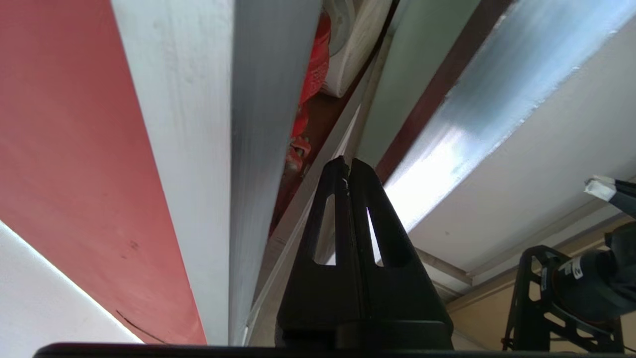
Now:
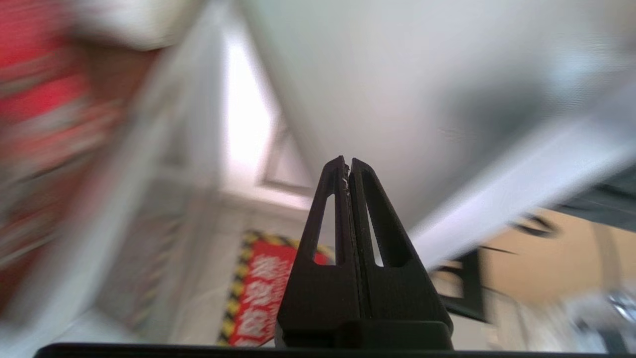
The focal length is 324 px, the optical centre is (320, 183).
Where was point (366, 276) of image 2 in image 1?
on the gripper
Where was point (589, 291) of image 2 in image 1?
out of view
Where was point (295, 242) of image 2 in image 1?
hidden
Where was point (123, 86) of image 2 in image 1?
[317, 125]
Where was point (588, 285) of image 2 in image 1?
out of view
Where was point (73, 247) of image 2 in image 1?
[278, 248]
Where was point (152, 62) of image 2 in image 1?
[335, 108]
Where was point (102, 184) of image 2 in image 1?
[298, 202]
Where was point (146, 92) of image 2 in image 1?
[330, 133]
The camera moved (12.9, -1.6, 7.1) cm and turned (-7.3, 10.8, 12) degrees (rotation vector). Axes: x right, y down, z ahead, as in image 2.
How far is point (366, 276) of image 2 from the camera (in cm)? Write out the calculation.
Same point in image 1: it moves with the camera, so can't triangulate
Depth by eye ~ 8.2 cm
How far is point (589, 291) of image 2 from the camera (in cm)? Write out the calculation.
Same point in image 1: out of view, so can't triangulate
Depth by eye ~ 168.2 cm
